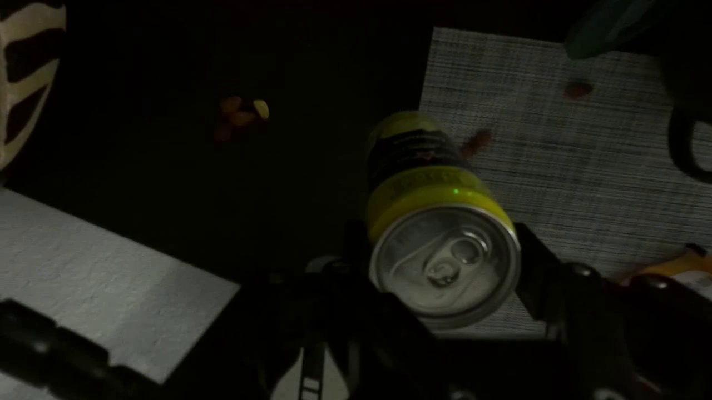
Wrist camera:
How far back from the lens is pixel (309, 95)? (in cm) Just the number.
32.3
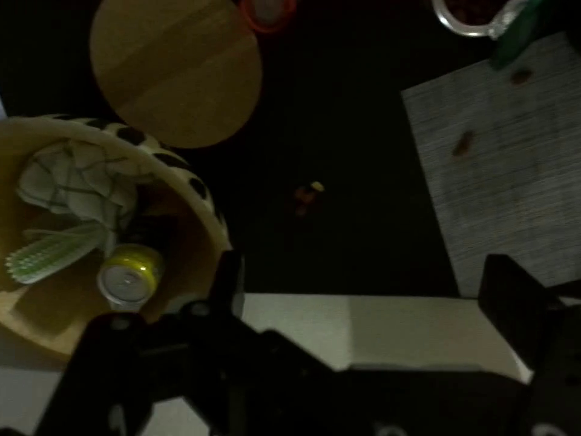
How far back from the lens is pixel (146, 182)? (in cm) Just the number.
52.2
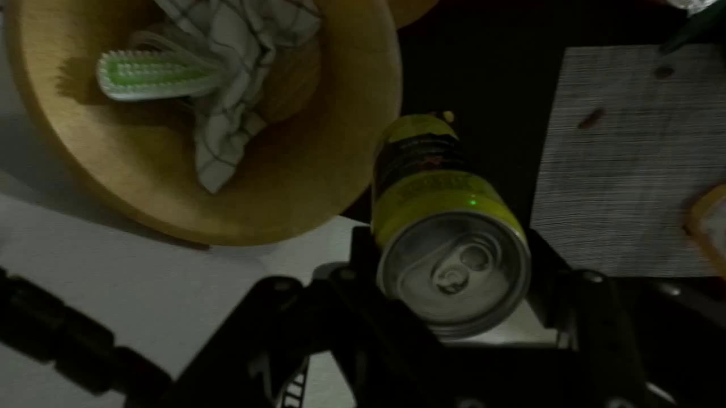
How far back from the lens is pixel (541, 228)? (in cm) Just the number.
58.2
